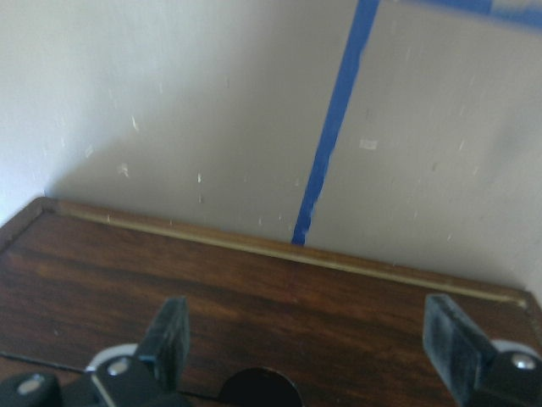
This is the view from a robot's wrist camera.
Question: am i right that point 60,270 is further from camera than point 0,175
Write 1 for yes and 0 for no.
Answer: 0

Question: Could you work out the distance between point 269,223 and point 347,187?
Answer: 2.3 in

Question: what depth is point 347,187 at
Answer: 9.6 in

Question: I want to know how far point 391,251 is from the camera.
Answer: 10.5 in

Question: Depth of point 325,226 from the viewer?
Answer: 10.3 in

